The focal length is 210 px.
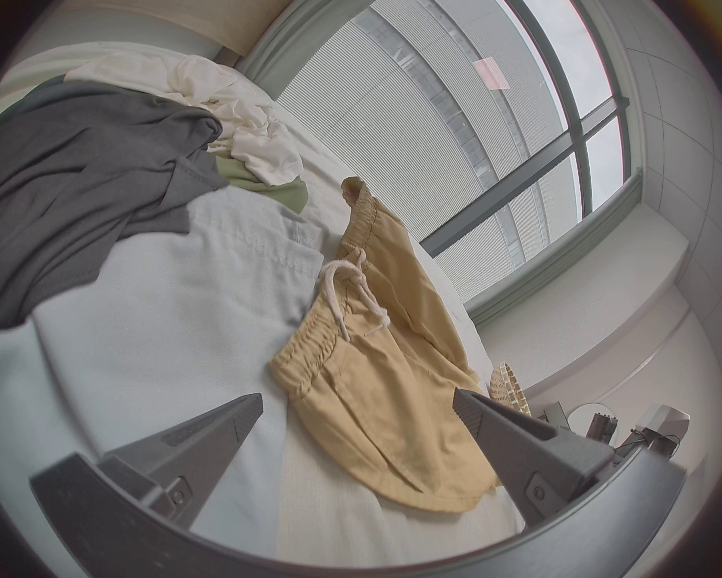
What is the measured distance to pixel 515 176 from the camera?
3.657 ft

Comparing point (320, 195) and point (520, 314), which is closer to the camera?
point (320, 195)

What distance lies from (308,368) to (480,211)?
1.53 m

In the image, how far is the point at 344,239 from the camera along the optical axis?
9.14 inches

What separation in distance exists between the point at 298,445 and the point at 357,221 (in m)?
0.22

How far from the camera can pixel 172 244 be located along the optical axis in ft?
0.26

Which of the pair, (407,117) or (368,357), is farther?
(407,117)

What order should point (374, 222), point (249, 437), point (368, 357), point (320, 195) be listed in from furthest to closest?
point (320, 195)
point (374, 222)
point (368, 357)
point (249, 437)

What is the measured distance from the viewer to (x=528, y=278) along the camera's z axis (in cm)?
149.6

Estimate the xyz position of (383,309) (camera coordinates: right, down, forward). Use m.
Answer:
(0.023, 0.021, 0.210)

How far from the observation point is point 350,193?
27.7cm

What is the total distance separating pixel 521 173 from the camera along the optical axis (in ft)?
3.57

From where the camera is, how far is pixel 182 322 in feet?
0.23

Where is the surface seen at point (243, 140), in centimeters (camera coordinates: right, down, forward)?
(-12.3, -15.9, 16.7)

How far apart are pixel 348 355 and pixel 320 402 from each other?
4.6 cm

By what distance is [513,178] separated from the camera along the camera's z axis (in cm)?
112.3

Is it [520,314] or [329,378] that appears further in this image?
[520,314]

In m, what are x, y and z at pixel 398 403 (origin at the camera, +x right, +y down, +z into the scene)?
(0.032, 0.096, 0.158)

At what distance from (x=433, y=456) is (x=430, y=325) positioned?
15.6 centimetres

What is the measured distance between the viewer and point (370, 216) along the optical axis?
244 millimetres

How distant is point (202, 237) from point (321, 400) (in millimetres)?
118

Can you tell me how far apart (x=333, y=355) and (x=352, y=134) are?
1102 mm

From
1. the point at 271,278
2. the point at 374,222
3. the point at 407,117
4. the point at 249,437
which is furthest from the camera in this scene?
the point at 407,117
